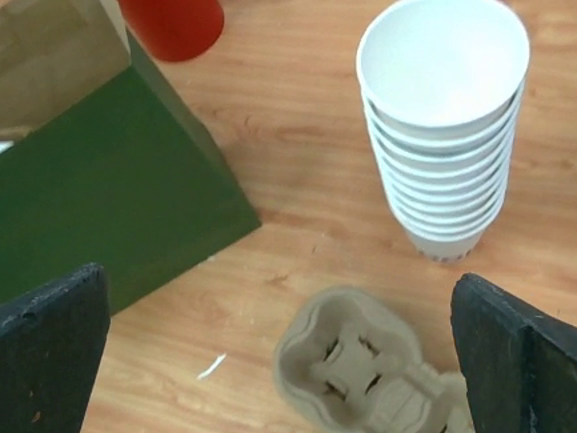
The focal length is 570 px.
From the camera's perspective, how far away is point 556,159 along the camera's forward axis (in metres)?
0.54

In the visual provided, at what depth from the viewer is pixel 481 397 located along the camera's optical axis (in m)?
0.12

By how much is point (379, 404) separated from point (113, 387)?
273mm

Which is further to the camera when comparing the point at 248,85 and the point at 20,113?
the point at 248,85

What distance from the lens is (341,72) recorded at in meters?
0.63

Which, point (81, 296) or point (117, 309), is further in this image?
point (117, 309)

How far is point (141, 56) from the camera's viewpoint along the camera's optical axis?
39.3cm

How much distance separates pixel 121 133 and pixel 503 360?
0.32m

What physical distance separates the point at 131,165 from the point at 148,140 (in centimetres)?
2.5

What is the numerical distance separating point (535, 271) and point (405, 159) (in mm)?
248

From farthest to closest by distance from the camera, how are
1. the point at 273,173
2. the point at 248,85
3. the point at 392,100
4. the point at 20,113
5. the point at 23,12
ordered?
the point at 248,85 > the point at 273,173 > the point at 20,113 > the point at 23,12 > the point at 392,100

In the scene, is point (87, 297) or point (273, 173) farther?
point (273, 173)

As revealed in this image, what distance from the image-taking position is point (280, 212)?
1.912 feet

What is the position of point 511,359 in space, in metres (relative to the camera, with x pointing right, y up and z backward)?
(0.040, -0.025, -0.101)

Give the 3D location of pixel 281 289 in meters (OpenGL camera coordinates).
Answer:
(-0.006, -0.070, -0.553)

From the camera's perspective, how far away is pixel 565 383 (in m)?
0.08

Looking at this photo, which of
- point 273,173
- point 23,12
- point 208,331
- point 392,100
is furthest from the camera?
point 273,173

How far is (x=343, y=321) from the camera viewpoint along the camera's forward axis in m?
0.48

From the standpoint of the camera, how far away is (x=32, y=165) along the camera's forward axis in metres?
0.36

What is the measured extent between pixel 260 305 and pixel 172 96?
0.22 meters

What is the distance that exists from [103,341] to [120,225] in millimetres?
330

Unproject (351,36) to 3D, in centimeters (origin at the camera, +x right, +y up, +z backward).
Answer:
(7.1, 20.3, -64.1)

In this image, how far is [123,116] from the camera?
14.41 inches
